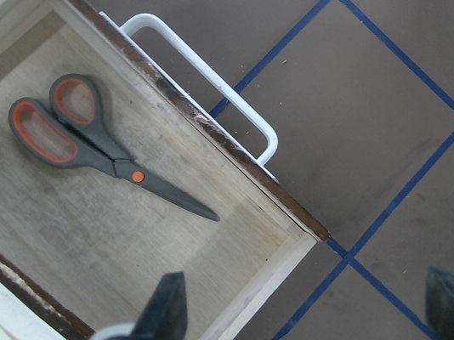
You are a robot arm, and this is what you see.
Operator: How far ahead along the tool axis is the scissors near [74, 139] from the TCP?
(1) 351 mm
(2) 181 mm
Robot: (2)
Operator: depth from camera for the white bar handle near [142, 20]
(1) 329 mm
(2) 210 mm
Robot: (1)
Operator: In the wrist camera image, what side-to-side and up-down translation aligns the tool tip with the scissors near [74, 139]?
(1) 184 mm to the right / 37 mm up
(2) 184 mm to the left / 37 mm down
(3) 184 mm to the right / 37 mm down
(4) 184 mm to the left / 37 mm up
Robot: (4)
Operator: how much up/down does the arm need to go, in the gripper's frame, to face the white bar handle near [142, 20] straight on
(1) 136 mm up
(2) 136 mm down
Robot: (1)
